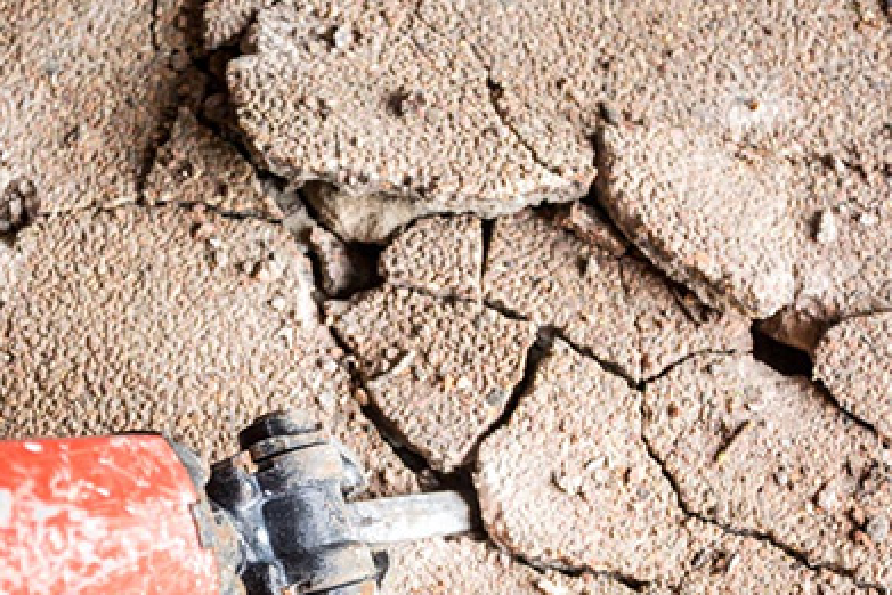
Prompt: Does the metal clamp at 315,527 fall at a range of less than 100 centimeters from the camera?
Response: No

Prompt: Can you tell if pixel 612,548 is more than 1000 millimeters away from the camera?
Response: Yes

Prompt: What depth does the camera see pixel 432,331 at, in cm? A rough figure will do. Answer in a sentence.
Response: Pixel 432,331 appears at a camera distance of 174 centimeters.

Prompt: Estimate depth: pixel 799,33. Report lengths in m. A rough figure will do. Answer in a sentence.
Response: Relative to the camera, pixel 799,33 sits at a depth of 1.84 meters.

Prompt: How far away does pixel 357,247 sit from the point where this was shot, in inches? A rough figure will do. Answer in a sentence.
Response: The range from the camera to pixel 357,247 is 70 inches.

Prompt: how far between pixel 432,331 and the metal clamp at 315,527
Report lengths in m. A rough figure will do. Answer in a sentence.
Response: Measured point to point, pixel 432,331 and the metal clamp at 315,527 are 0.40 meters apart.

